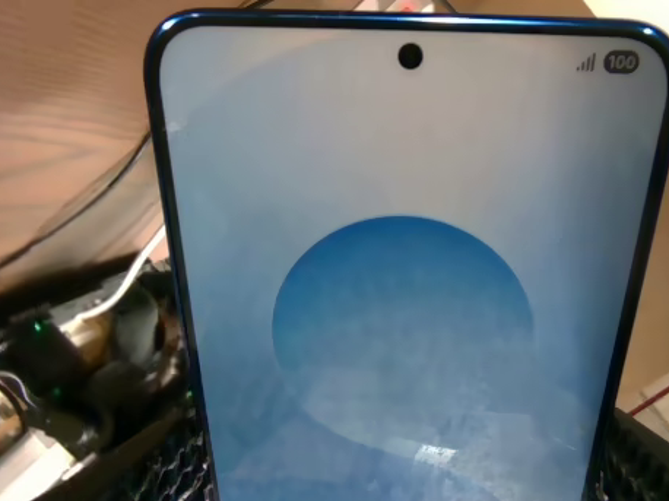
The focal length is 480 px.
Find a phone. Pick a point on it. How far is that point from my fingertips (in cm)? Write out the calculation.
Where the fingertips would meet: pixel (398, 431), depth ~ 9.5 cm
Phone: pixel (414, 159), depth ~ 7.1 cm
Forward = object depth - fingertip depth = 7.1 - 9.5 = -2.4 cm
Right of the fingertips ~ 0.3 cm
Down from the fingertips ~ -4.9 cm
Distance = sqrt(forward**2 + right**2 + down**2) = sqrt((-2.4)**2 + 0.3**2 + (-4.9)**2) = 5.5 cm
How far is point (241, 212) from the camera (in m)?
0.074
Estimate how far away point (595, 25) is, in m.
0.066
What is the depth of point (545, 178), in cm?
7.2
